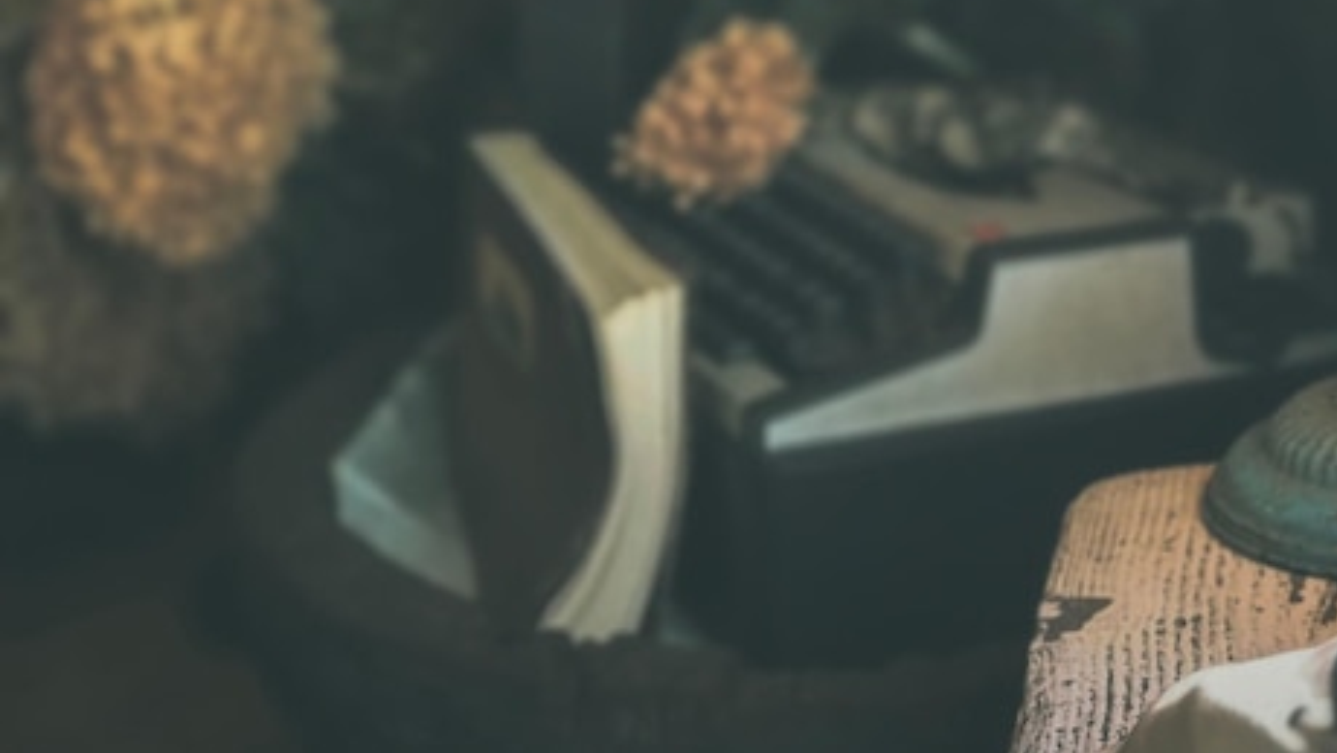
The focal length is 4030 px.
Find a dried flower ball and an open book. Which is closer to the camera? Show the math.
Dried flower ball: at (178, 79), depth ~ 217.9 cm
Open book: at (565, 399), depth ~ 187.2 cm
Depths: 187.2 < 217.9
Closer: open book
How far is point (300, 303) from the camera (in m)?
2.476
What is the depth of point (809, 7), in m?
2.272
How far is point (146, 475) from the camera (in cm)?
253.4
